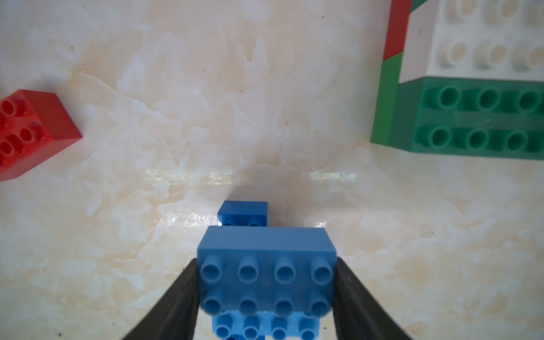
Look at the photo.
**Please tell me the depth of the surface at (381, 154) as seen from the camera.**
12.9 cm.

**What is the Euclidean distance between the surface at (334, 98) and the surface at (441, 138)?**
5.9 cm.

**Estimate depth: the surface at (44, 171).**
13.8 cm.

**From where the camera stands, is the surface at (441, 138) or the surface at (334, 98) closer?**
The surface at (441, 138).

**Estimate the distance from the camera to the surface at (169, 277).**
15.1 cm.

